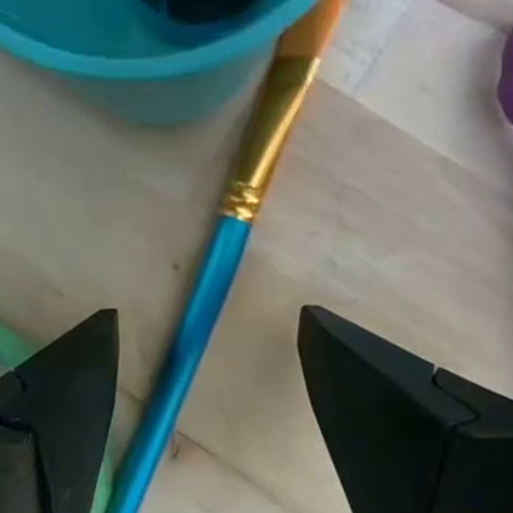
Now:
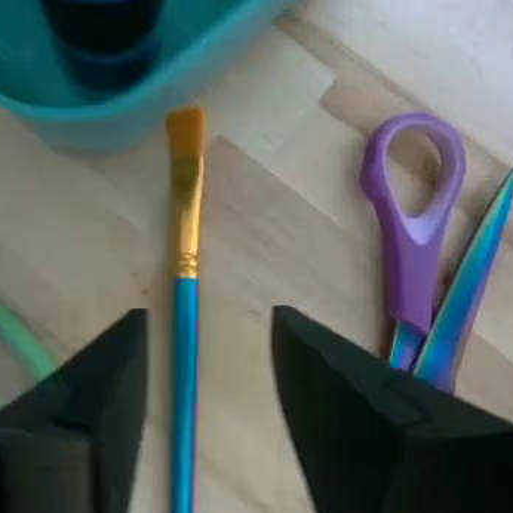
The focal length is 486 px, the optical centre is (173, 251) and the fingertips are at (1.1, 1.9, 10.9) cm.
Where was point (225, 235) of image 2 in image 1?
[296, 199]
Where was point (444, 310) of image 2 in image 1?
out of view
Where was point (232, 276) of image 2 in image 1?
[309, 256]
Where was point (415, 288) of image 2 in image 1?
out of view
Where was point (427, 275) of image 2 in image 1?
out of view
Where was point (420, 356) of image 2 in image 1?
out of view
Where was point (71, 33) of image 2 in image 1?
out of view
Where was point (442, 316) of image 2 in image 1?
out of view
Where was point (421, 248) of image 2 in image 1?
out of view
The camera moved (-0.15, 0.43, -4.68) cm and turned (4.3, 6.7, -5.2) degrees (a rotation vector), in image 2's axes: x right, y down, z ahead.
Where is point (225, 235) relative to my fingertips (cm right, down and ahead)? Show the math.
Match in image 1: (296, 199)
Lens distortion: small
Corrected for the turn = (296, 199) rotated by (-4.3, -6.7, 5.2) degrees = (239, 245)
Parallax in x = 239 - 225 = 14 px
Pixels from centre = 239 - 173 = 66 px
Depth = (focal length * move right - pixels from centre * move ahead) / parallax = (486 * (-0.15) - 66 * (-4.68)) / 14 = (-72.9 - (-308.88)) / 14 = 235.98 / 14 = 16.9 cm
Right of the camera = (x - centre x) * depth / focal length = (225 - 173) * 16.9 / 486 = 1.8 cm
Down from the camera = (y - centre y) * depth / focal length = (235 - 251) * 16.9 / 486 = -0.6 cm
From the fingertips = (right, down, depth) - fingertips = (1.8, -0.6, 16.9) - (1.1, 1.9, 10.9) = (0.7, -2.5, 6.0) cm
Is that point where the fingertips would close? no
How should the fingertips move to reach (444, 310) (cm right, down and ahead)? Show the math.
Match in image 1: out of view, so can't triangulate
Estimated depth ~ 16.2 cm
Right of the camera = (x - centre x) * depth / focal length = (444 - 173) * 16.2 / 486 = 9.0 cm
Down from the camera = (y - centre y) * depth / focal length = (310 - 251) * 16.2 / 486 = 2.0 cm
From the fingertips = (right, down, depth) - fingertips = (9.0, 2.0, 16.2) - (1.1, 1.9, 10.9) = (7.9, 0.1, 5.3) cm
Is that point where the fingertips would close? no
